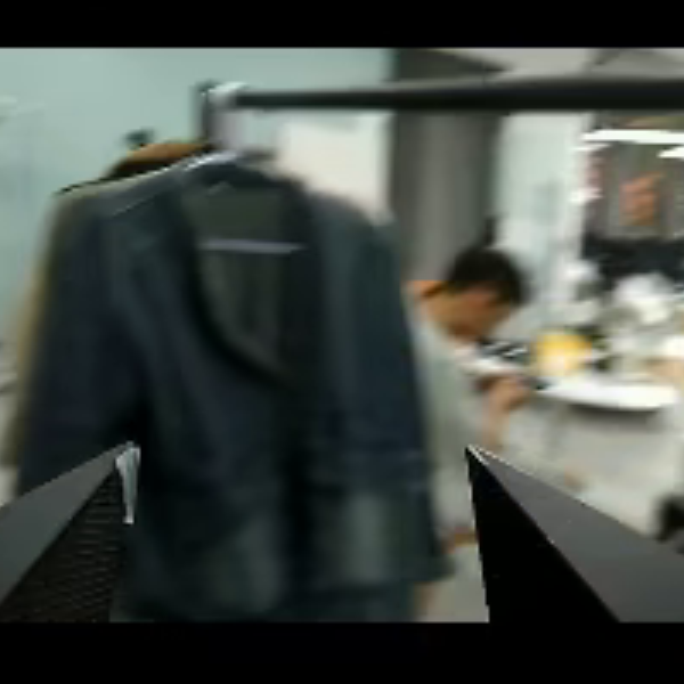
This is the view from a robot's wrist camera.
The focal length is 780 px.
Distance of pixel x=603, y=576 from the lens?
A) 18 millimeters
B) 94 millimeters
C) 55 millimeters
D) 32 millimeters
B) 94 millimeters
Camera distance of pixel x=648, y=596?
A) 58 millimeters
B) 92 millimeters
B) 92 millimeters
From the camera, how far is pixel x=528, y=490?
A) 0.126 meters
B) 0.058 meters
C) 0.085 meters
A) 0.126 meters
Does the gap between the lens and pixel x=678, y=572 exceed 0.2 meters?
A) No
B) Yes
A) No
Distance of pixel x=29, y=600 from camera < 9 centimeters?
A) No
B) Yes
A) No
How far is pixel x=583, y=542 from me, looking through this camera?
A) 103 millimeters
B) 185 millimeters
A) 103 millimeters
